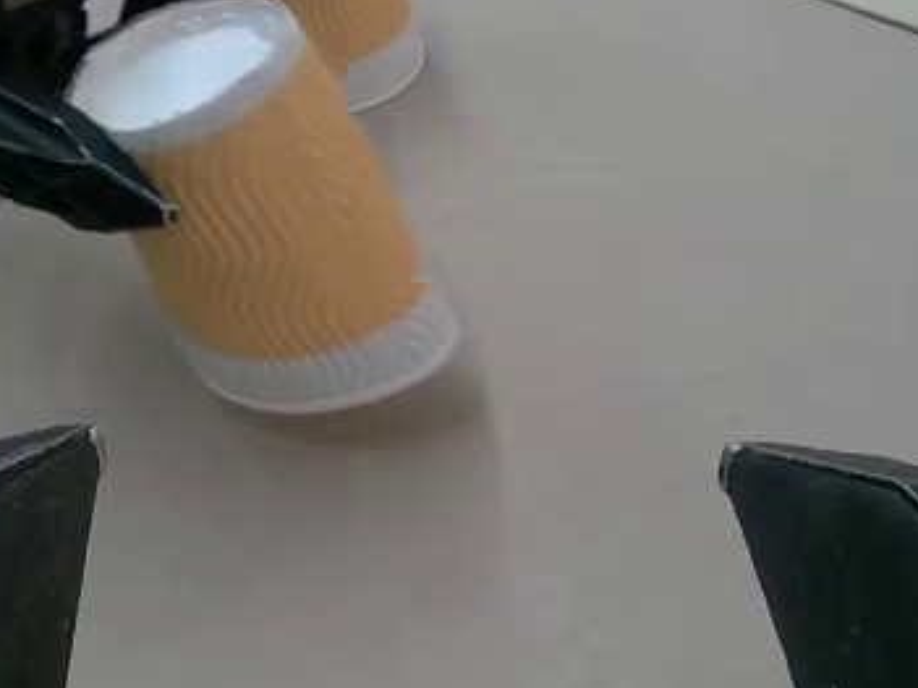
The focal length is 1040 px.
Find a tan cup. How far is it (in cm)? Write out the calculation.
Pixel: (304, 304)
Opposite edges: (163, 9), (353, 403)
Size in the image = sqrt((353 - 163)^2 + (403 - 9)^2) = 437 px
Actual size ≈ 10.5 cm
Distance = focal length * actual size / size in the image = 1040 * 10.5 / 437 = 25.0 cm
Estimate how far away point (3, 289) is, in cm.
34.2
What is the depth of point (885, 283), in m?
0.280
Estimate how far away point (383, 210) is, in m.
0.251
